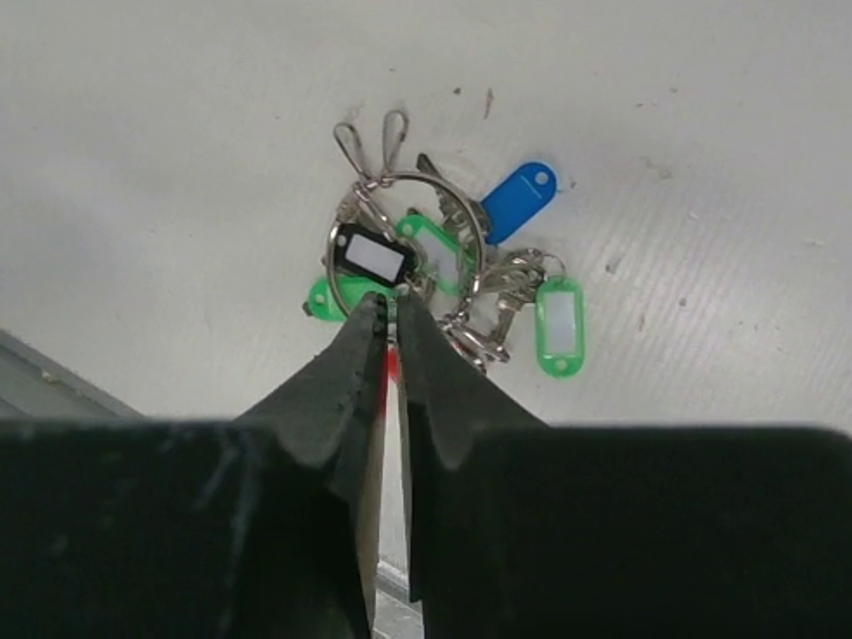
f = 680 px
If the fingers spread to 2 in, is the green tag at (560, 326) too wide for them?
Answer: Nope
Holding the camera still, in which sideways direction must the green tag be moved to be centred in the image?
Answer: Left
